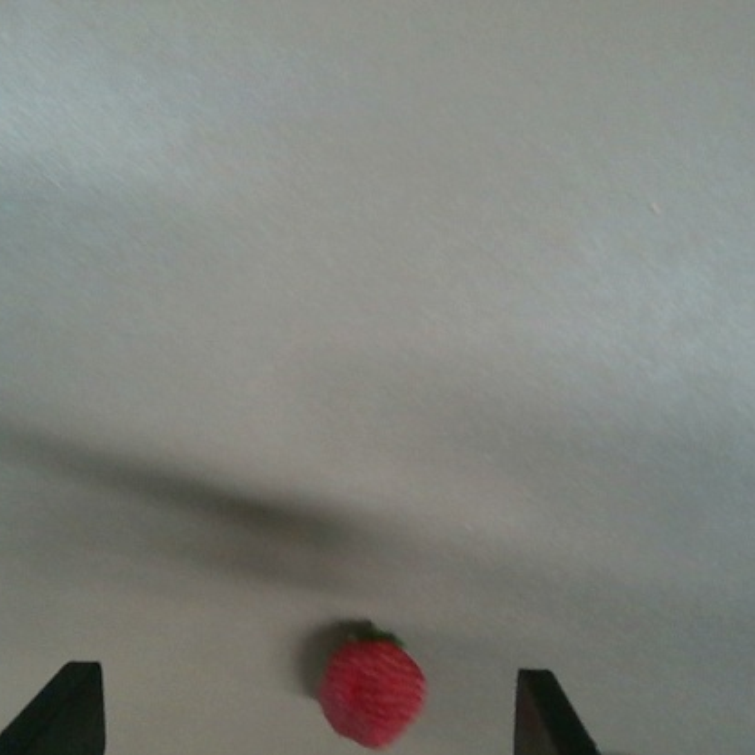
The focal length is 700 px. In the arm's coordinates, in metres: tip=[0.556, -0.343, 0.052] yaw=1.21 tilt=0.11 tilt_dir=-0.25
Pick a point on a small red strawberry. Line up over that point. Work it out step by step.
Small red strawberry: at (372, 696)
Spot straight below the gripper: (319, 605)
Error right in the image ≈ 0.015 m
Error up in the image ≈ -0.021 m
Image right, in the arm's axes = (cos(yaw), sin(yaw)) = (cos(1.21), sin(1.21)) = (0.353, 0.936)
Image up, in the arm's axes = (-sin(yaw), cos(yaw)) = (-0.936, 0.353)
Move = error right × image right + error up × image up = 0.015 × (0.353, 0.936) + (-0.021) × (-0.936, 0.353) = (0.025, 0.007) m
Goal = tip + move = (0.556, -0.343) + (0.025, 0.007) = (0.581, -0.336) m
Distance to move = √(0.025² + 0.007²) = 0.026 m
Lined up already (within 0.02 m)? 0.026 ≥ 0.02, so no
